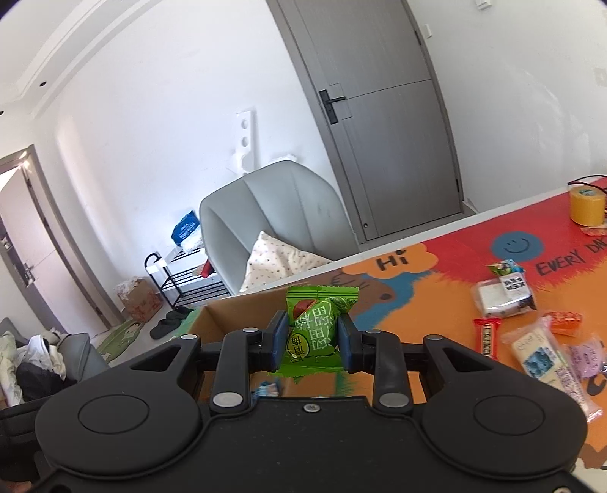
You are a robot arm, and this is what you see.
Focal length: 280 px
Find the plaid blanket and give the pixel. This photo doesn't show any plaid blanket.
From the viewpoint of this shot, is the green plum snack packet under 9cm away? Nope.
